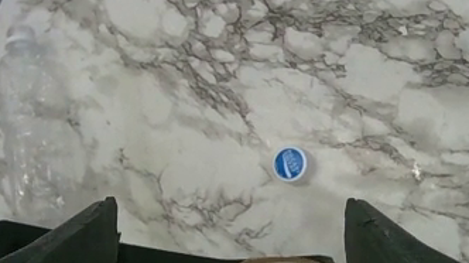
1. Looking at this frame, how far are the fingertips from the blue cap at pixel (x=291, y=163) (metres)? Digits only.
0.294
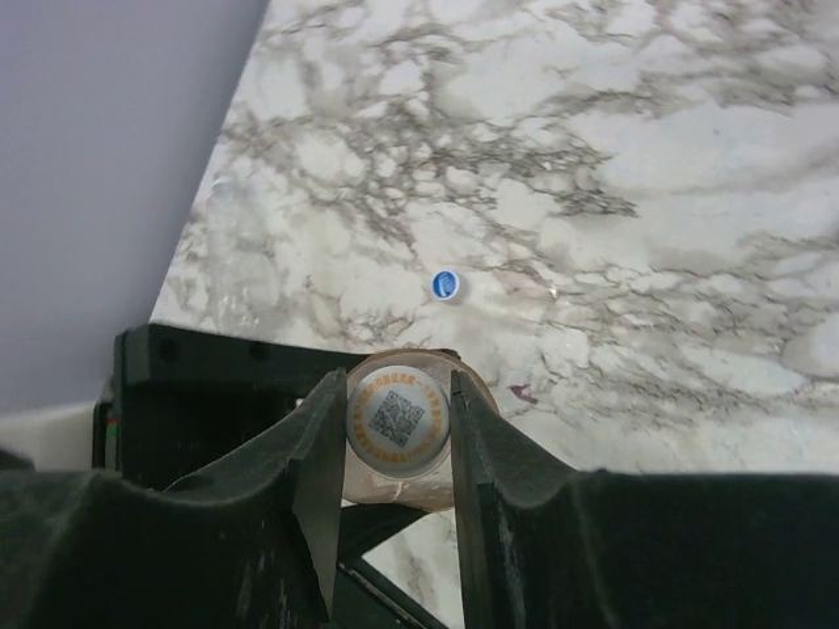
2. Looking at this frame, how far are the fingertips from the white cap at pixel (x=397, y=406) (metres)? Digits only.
0.015
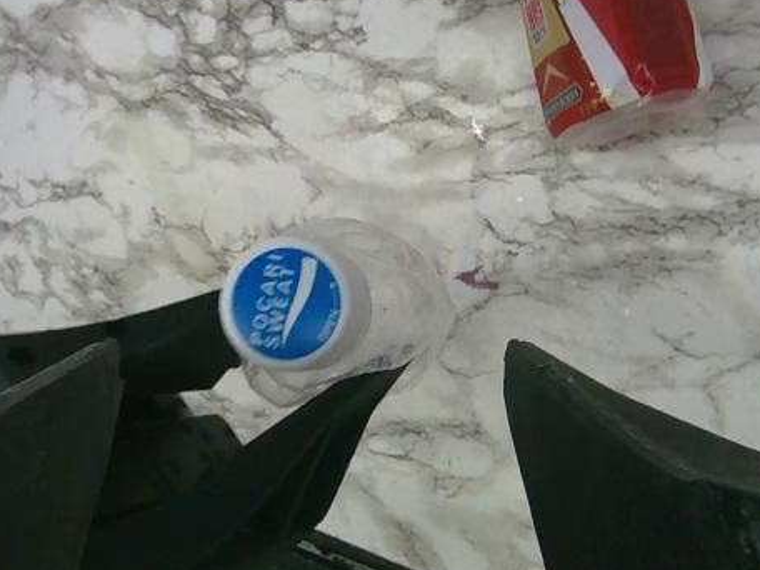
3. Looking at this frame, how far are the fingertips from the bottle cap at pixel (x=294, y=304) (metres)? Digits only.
0.017
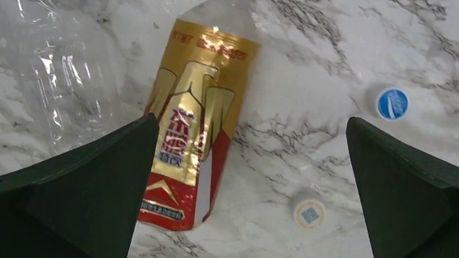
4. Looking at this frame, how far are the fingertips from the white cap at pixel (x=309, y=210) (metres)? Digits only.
0.157
